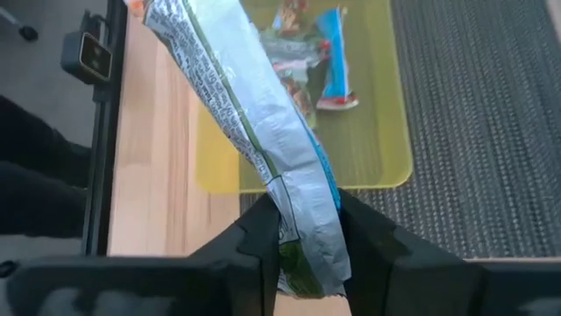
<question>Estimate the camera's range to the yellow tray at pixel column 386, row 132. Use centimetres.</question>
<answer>about 30.3 cm</answer>
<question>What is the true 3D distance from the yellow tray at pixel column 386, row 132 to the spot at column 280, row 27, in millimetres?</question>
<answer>about 166 mm</answer>
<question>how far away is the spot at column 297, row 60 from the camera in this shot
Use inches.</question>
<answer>about 12.1 in</answer>
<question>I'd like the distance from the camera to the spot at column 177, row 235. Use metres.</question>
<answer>about 0.309 m</answer>
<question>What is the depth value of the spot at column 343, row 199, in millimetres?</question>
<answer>about 93 mm</answer>
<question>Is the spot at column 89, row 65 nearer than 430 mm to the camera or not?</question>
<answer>yes</answer>
